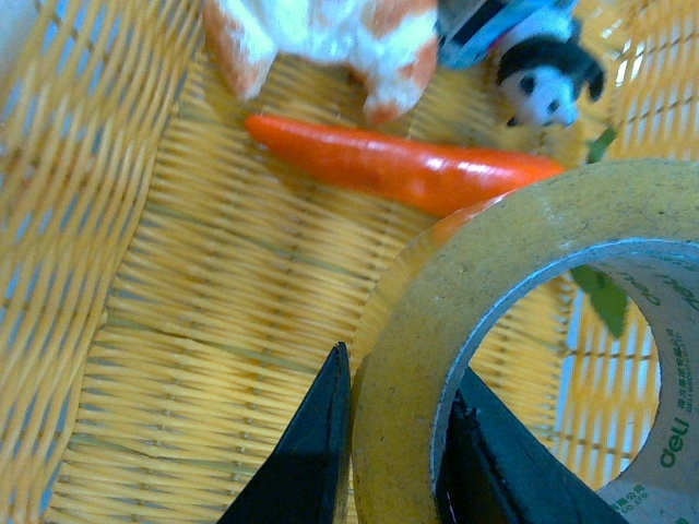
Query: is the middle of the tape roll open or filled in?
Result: the middle of the roll is open, you can see right through it.
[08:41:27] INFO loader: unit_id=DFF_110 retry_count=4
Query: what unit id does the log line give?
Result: the unit id is DFF_110.
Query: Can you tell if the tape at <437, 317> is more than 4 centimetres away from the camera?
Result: Yes.
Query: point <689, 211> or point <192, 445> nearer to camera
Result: point <689, 211>
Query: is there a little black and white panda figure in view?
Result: yes, near the top right
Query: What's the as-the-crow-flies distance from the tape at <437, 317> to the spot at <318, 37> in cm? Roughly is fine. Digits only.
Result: 14
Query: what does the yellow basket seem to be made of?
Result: it looks like it's woven from wicker or a similar material.
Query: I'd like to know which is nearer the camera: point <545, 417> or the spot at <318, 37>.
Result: spot at <318, 37>
